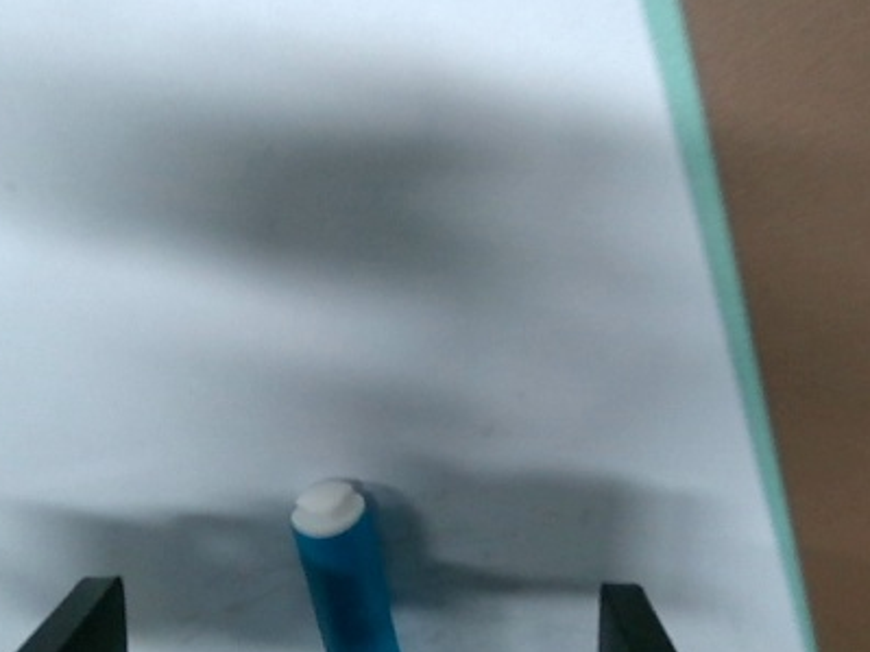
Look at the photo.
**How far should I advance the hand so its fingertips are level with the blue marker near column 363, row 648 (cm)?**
0.9

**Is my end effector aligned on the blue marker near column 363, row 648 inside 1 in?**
Yes.

